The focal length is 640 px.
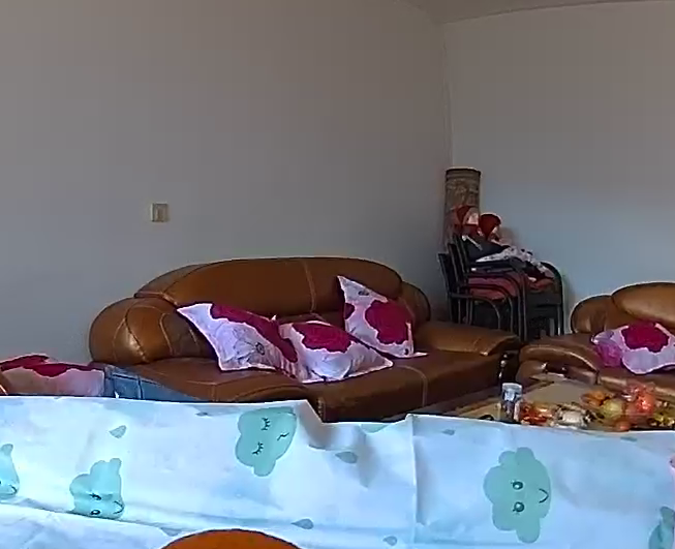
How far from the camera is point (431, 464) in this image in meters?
0.401

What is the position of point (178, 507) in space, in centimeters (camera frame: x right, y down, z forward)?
(-10.5, 15.4, 39.3)

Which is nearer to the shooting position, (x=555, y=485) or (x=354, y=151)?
(x=555, y=485)

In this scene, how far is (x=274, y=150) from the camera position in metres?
3.465

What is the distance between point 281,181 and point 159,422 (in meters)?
3.126

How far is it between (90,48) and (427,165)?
2.585m

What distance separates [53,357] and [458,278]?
2.628 m

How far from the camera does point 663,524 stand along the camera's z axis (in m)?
0.358

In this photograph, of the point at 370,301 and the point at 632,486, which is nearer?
the point at 632,486

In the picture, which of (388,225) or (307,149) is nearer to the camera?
(307,149)

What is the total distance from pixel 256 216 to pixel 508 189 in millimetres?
2050

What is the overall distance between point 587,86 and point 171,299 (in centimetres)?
323.2

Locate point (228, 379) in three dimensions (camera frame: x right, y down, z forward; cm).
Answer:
(-36.6, 35.5, 210.1)

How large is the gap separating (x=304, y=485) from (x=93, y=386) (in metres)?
1.253

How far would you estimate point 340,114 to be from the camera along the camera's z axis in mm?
3882

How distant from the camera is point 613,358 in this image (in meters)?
3.100

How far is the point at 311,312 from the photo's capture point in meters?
3.129

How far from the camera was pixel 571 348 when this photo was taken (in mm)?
3262

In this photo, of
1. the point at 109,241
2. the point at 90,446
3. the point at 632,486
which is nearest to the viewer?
the point at 632,486

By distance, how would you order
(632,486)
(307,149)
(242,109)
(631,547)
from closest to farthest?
(631,547) < (632,486) < (242,109) < (307,149)

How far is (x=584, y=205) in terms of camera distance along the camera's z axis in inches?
163.13

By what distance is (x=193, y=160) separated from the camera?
3064 millimetres

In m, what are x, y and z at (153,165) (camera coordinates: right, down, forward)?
(-0.838, -0.535, 2.890)
